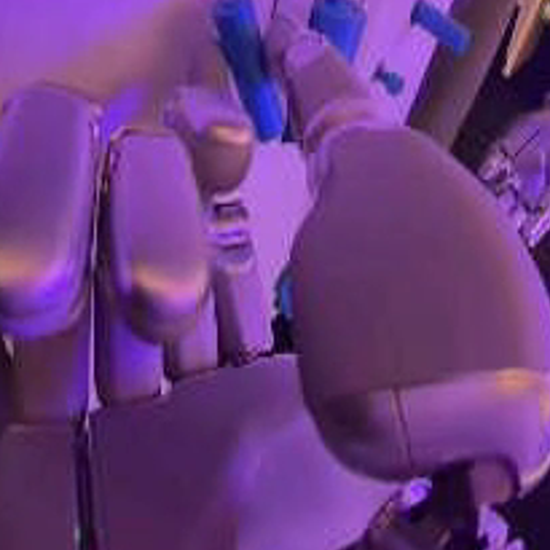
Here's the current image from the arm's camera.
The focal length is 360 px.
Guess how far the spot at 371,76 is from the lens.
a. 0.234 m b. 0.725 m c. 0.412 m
a. 0.234 m
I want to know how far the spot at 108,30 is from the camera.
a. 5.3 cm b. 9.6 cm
b. 9.6 cm
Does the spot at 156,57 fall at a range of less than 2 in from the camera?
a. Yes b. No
b. No
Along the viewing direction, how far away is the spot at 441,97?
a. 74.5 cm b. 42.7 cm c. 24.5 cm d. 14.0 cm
b. 42.7 cm
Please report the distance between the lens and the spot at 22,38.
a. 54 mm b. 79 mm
b. 79 mm
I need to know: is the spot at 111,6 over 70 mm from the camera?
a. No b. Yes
b. Yes
